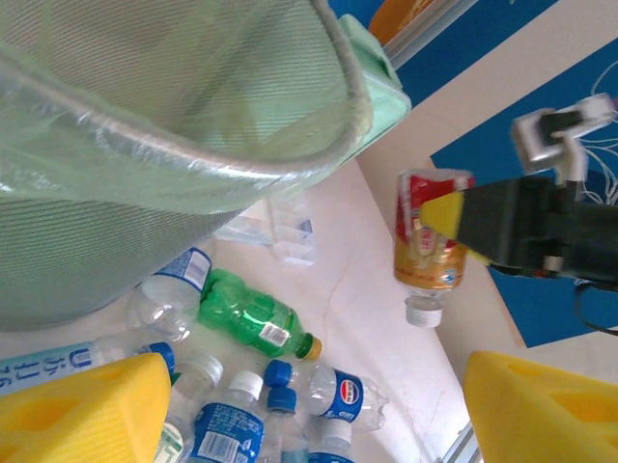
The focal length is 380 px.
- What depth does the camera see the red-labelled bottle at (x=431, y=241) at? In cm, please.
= 29.8
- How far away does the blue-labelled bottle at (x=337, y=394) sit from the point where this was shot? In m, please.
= 0.423
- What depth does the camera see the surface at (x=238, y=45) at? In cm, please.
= 30.5
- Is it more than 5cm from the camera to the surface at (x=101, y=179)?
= Yes
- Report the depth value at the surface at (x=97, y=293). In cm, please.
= 26.2
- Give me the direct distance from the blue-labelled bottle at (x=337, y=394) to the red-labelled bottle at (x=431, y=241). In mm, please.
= 224
